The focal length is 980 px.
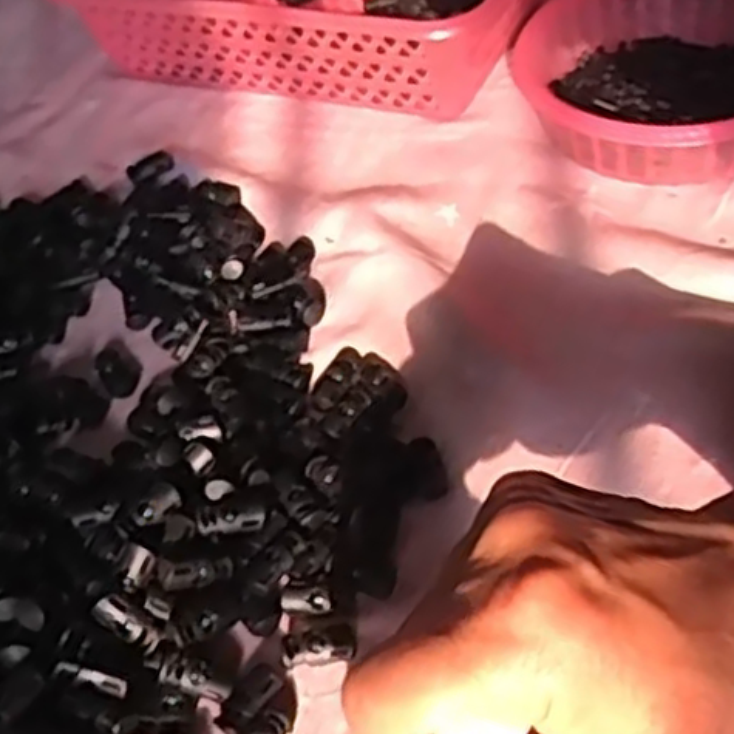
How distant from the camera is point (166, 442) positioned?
41.7 centimetres

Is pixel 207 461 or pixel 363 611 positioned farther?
pixel 207 461

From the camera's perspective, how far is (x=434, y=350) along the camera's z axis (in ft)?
1.49

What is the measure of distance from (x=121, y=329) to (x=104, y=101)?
219 millimetres

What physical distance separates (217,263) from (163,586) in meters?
0.20

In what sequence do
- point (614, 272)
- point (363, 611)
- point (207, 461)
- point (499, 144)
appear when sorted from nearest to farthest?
point (363, 611), point (207, 461), point (614, 272), point (499, 144)

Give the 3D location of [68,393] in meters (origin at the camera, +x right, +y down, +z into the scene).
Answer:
(-0.137, 0.013, 0.460)

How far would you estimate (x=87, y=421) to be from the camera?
1.522 feet

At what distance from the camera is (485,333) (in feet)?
1.50

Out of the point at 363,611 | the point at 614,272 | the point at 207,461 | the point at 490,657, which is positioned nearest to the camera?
the point at 490,657

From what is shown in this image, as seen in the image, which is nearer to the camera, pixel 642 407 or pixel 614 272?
pixel 642 407

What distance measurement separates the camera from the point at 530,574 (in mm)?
205

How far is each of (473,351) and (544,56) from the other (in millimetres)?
221

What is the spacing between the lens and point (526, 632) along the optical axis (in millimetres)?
198

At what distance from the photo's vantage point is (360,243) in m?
0.51

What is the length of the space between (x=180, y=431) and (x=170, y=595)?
0.08 metres

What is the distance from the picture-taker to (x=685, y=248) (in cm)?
47.6

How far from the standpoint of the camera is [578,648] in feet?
0.65

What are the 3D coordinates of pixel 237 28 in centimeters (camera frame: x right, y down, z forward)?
(-7.4, -19.6, 58.3)

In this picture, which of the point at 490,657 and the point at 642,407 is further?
the point at 642,407

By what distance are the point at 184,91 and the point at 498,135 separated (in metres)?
0.21

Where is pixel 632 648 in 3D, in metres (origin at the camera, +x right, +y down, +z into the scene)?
(0.057, 0.060, 0.202)

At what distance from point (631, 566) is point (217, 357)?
11.55 inches
